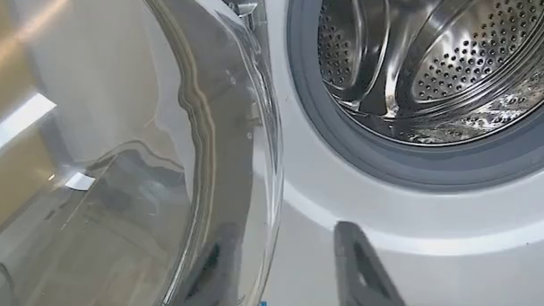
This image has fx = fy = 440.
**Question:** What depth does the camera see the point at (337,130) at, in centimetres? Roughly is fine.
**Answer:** 47 centimetres

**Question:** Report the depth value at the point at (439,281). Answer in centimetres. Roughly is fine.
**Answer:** 53 centimetres

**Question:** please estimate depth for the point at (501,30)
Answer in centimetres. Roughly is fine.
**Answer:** 70 centimetres

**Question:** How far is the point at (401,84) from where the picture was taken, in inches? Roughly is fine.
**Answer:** 32 inches

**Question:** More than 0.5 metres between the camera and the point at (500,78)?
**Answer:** yep

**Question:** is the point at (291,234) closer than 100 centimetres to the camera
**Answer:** yep

